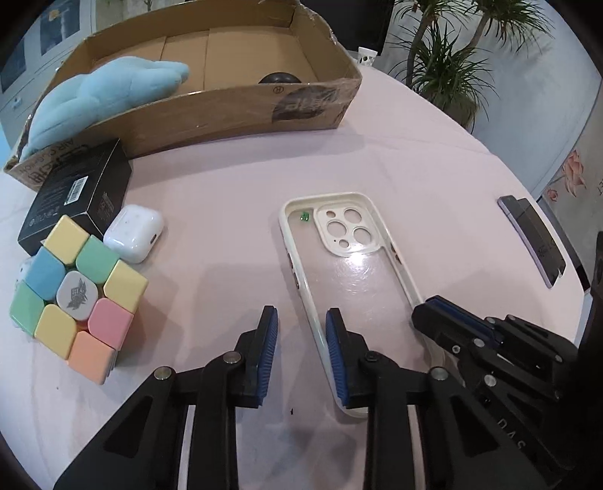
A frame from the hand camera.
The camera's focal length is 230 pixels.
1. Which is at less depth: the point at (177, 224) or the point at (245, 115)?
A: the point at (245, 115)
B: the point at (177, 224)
B
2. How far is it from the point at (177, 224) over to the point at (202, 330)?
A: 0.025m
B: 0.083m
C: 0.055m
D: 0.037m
B
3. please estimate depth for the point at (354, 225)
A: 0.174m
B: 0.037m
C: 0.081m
A
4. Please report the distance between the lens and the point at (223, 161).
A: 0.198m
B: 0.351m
A
